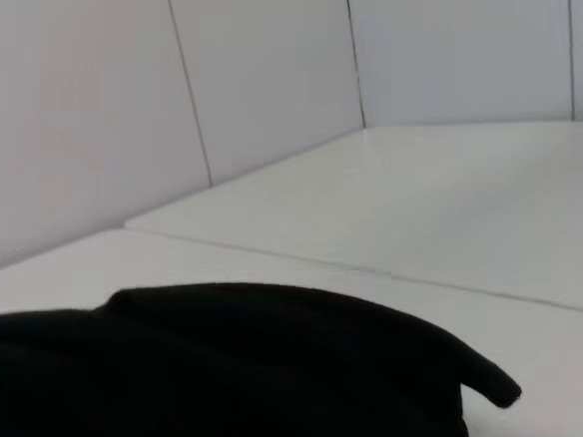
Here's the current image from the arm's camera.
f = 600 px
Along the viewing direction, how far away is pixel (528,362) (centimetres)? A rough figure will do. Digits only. 36
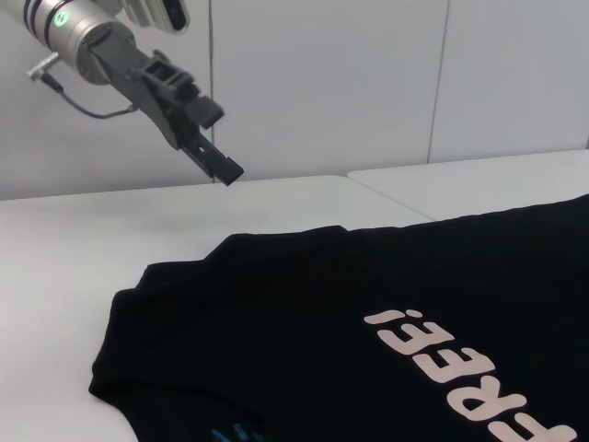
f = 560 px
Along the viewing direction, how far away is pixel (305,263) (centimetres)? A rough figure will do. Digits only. 55
